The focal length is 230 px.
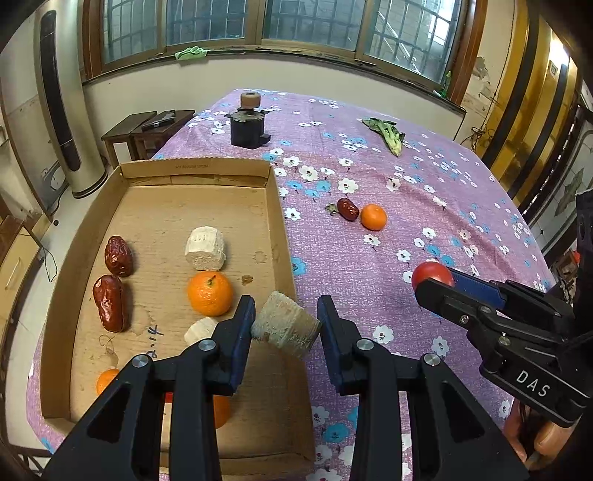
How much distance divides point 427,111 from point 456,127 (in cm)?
26.3

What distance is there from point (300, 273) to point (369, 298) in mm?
72

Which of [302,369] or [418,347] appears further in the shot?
[418,347]

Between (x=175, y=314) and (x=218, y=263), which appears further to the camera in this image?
(x=218, y=263)

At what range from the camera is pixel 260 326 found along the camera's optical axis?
99 millimetres

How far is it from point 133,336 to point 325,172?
30.1cm

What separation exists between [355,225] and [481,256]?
232 millimetres

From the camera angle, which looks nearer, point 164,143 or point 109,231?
point 109,231

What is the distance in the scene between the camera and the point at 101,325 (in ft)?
0.469

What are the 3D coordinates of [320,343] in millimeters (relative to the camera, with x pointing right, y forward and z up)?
(29, 176, -84)

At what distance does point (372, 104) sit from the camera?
1.105 m

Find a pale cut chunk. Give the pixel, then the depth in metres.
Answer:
(285, 329), 0.096 metres

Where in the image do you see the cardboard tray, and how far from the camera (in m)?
[281,229], 0.209 m

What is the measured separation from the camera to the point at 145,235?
21.0 cm

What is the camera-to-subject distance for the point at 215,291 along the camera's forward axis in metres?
0.160

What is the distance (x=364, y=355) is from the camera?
0.072 meters

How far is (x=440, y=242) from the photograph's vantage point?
10.58 inches

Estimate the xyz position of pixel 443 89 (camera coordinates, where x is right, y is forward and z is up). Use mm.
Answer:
(1014, 941, 982)

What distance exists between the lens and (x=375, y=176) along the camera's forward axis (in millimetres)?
328
